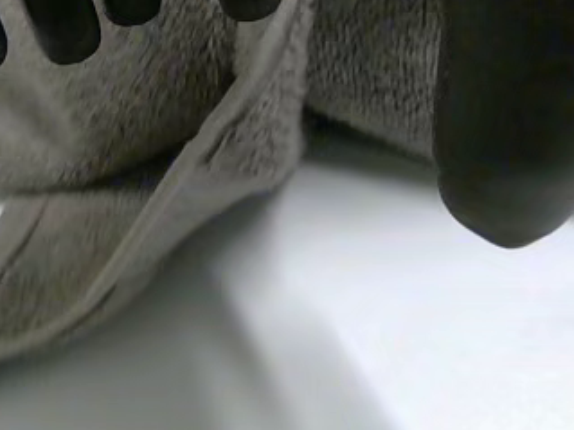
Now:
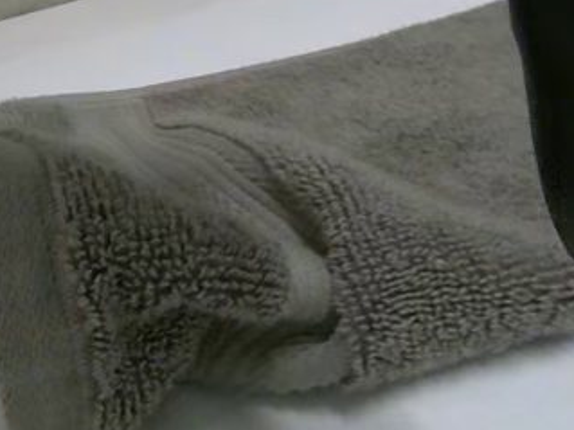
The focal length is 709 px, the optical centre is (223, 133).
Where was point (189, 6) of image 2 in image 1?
out of view
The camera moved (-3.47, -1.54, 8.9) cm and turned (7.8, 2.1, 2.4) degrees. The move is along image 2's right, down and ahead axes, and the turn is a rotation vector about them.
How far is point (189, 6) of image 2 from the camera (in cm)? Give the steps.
Match in image 1: out of view, so can't triangulate
Depth by eye ≈ 58.0 cm
